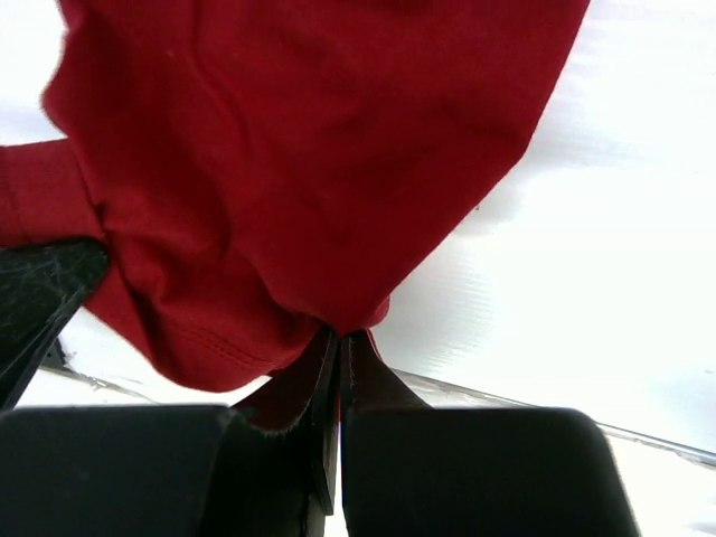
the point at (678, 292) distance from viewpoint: 16.3 cm.
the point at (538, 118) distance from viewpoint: 14.0 cm.
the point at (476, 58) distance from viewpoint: 13.4 cm.
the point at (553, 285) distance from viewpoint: 17.7 cm.
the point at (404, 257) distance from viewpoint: 15.0 cm.
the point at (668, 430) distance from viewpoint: 19.4 cm.
